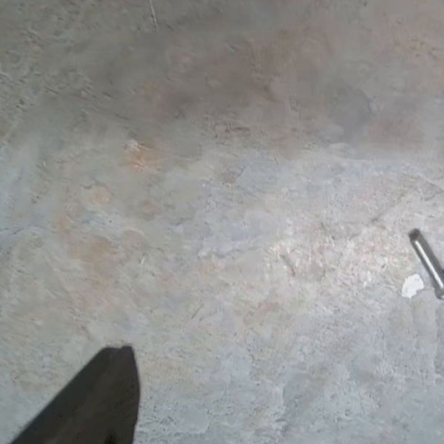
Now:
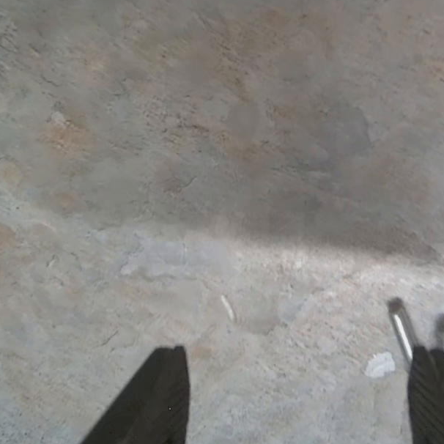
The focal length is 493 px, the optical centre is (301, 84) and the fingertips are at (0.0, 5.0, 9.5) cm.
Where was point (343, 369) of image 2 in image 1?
[384, 295]
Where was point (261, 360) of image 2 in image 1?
[319, 302]
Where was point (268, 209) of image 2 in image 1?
[304, 180]
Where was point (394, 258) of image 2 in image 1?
[407, 198]
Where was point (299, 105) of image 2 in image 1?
[314, 96]
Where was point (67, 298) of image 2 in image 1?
[159, 286]
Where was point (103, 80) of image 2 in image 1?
[163, 107]
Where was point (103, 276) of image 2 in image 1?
[185, 261]
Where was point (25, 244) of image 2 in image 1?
[120, 249]
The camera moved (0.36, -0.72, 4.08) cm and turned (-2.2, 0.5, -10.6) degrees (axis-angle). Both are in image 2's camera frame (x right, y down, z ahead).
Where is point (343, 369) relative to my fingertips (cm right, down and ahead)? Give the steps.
In image 1: (384, 295)
Lens distortion: small
Corrected for the turn = (384, 295) rotated by (2.2, -0.5, 10.6) degrees = (341, 284)
Shift in y = 284 − 369 = -85 px
Pixels from centre = 284 − 84 = 200 px
Depth = (focal length × move down − pixels from centre × move ahead) / shift = (493 × (-0.72) − 200 × 4.08) / (-85) = (-354.96 − 816) / (-85) = -1170.96 / (-85) = 13.8 cm
Right of the camera ≈ 1.2 cm
Down from the camera ≈ 7.4 cm
From the fingertips = (right, down, depth) − fingertips = (1.2, 7.4, 13.8) − (0.0, 5.0, 9.5) = (1.2, 2.4, 4.3) cm
Between the fingers? no
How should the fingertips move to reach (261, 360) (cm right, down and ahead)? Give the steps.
In image 1: (319, 302)
Lens distortion: small
Corrected for the turn = (319, 302) rotated by (2.2, -0.5, 10.6) degrees = (276, 279)
Shift in y = 279 − 360 = -81 px
Pixels from centre = 279 − 84 = 195 px
Depth = (focal length × move down − pixels from centre × move ahead) / shift = (493 × (-0.72) − 195 × 4.08) / (-81) = (-354.96 − 795.6) / (-81) = -1150.56 / (-81) = 14.2 cm
Right of the camera ≈ -1.1 cm
Down from the camera ≈ 7.4 cm
From the fingertips = (right, down, depth) − fingertips = (-1.1, 7.4, 14.2) − (0.0, 5.0, 9.5) = (-1.1, 2.4, 4.7) cm
Between the fingers? no
